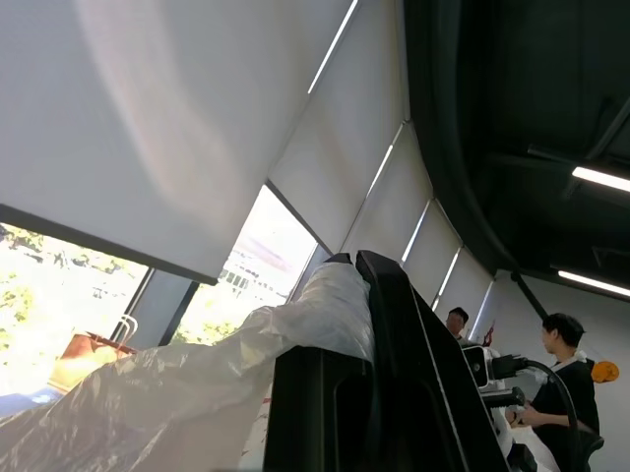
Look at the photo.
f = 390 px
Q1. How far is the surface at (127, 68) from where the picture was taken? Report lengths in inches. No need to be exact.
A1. Around 32 inches

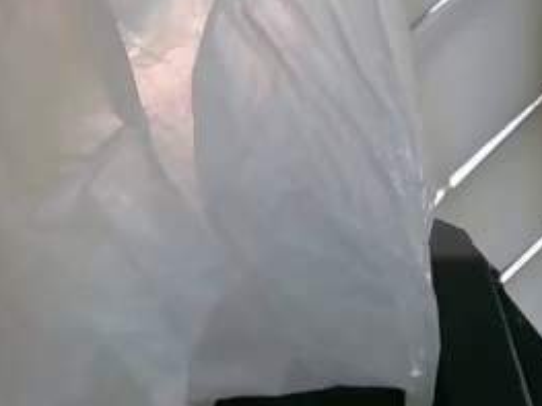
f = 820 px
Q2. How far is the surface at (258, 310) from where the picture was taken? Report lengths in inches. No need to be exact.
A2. Around 3 inches

